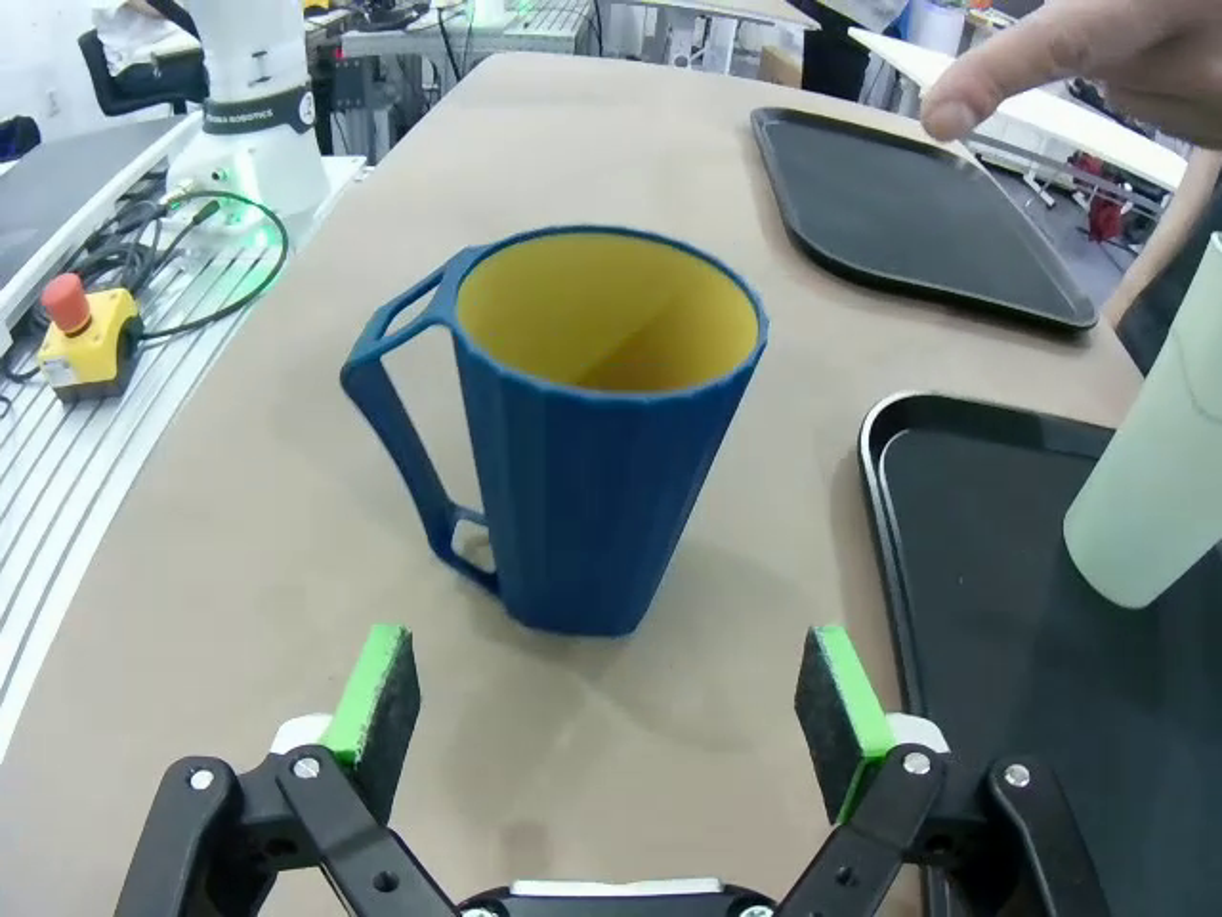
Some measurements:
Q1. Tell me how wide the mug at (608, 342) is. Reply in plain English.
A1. Measured across, the mug at (608, 342) comes to 0.098 meters.

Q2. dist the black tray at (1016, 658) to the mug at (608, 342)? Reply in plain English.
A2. From the black tray at (1016, 658) to the mug at (608, 342) it is 0.204 meters.

